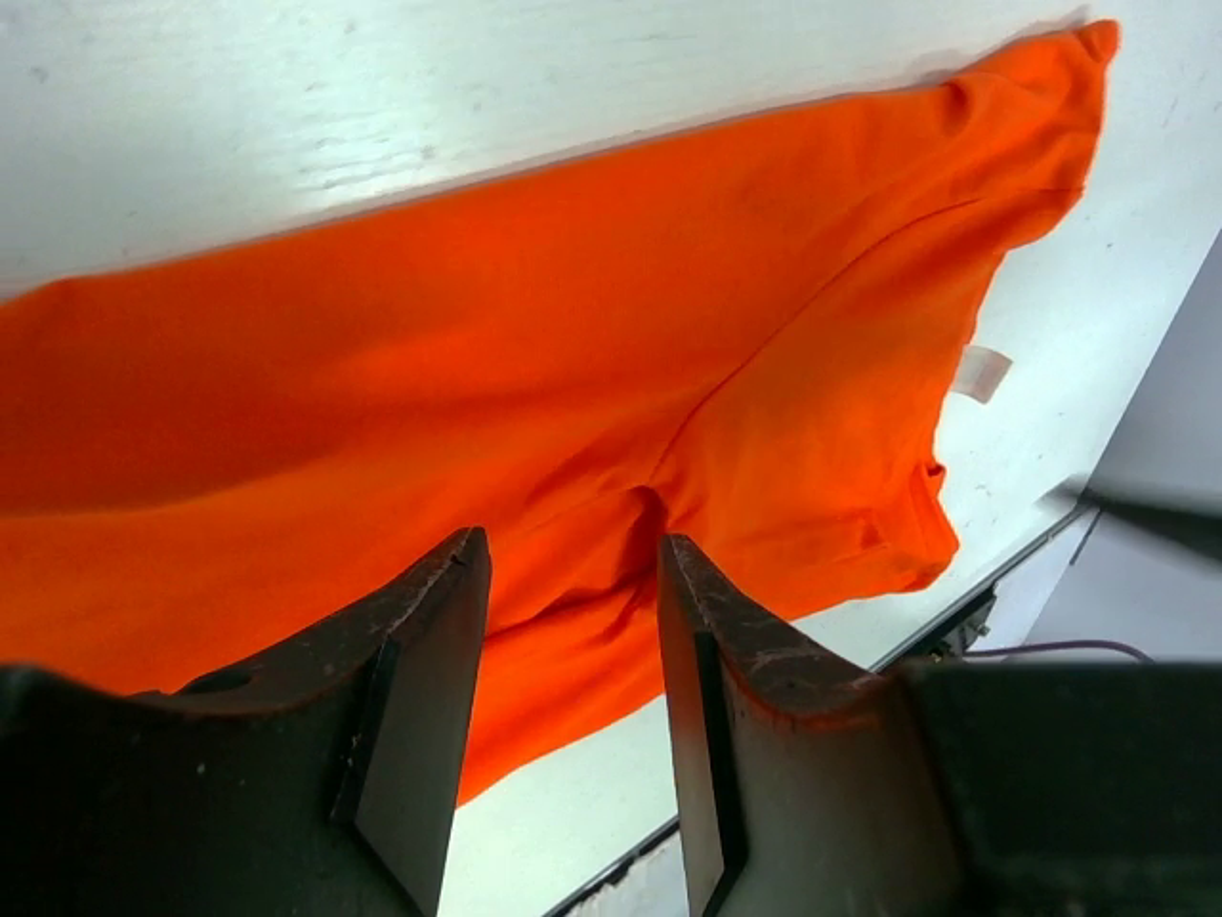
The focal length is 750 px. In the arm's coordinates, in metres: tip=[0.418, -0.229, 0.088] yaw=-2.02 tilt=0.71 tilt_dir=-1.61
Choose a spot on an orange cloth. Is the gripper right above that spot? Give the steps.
Orange cloth: at (697, 333)
Going straight down, the gripper lands at: (439, 432)
Error right in the image ≈ 0.086 m
Error up in the image ≈ 0.001 m
Image right, in the arm's axes = (cos(yaw), sin(yaw)) = (cos(-2.02), sin(-2.02)) = (-0.434, -0.901)
Image up, in the arm's axes = (-sin(yaw), cos(yaw)) = (0.901, -0.434)
Move = error right × image right + error up × image up = 0.086 × (-0.434, -0.901) + 0.001 × (0.901, -0.434) = (-0.036, -0.078) m
New position = tip + move = (0.418, -0.229) + (-0.036, -0.078) = (0.382, -0.307) m
Length of the move = √((-0.036)² + (-0.078)²) = 0.086 m
Lined up (within 0.02 m)? 0.086 ≥ 0.02, so no
